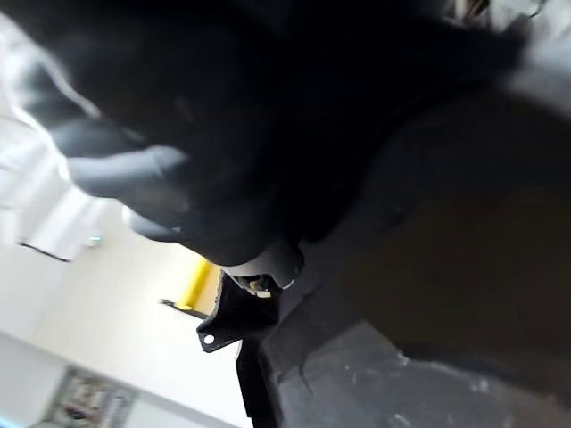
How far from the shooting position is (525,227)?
0.070 meters

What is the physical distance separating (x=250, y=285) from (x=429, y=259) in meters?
0.076

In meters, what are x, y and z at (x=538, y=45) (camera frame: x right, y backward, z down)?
(0.078, -0.077, -0.054)

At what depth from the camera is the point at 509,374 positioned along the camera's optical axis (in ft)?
0.250

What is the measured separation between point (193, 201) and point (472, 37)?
89 mm

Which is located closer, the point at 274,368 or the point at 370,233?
the point at 370,233

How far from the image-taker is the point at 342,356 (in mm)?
150

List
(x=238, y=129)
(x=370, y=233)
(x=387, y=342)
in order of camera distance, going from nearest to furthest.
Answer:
(x=238, y=129), (x=370, y=233), (x=387, y=342)

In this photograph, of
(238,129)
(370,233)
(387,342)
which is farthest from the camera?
(387,342)

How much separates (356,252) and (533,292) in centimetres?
4.8

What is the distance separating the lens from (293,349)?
4.56 inches

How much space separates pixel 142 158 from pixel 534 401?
4.53 inches

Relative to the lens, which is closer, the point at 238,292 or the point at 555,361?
the point at 555,361

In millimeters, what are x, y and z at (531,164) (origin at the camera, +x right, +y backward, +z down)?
(67, -71, -16)

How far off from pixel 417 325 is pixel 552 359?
2.60 inches

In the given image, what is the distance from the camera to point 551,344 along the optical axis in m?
0.061

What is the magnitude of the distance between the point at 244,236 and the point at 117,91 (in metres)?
0.041

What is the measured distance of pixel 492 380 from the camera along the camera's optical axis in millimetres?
82

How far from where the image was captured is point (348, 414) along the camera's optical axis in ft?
0.465

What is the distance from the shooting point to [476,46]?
0.243 feet

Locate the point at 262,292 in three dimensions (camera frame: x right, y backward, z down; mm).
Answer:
(-5, -96, 24)

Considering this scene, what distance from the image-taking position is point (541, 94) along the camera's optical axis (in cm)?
7.0

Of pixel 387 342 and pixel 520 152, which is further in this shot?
pixel 387 342
